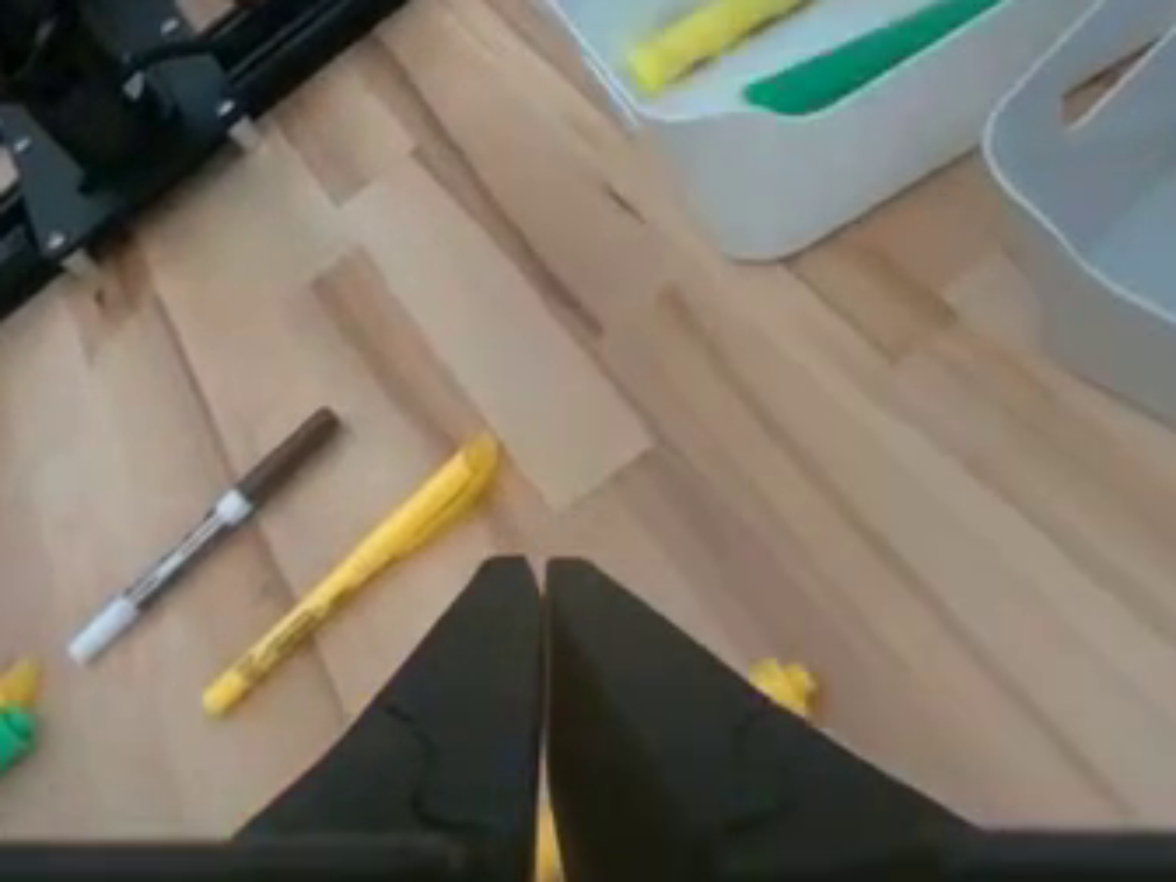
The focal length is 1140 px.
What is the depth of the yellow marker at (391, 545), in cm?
39.3
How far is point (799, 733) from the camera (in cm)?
7.1
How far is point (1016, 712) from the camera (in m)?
0.282
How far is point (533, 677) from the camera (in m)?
0.078
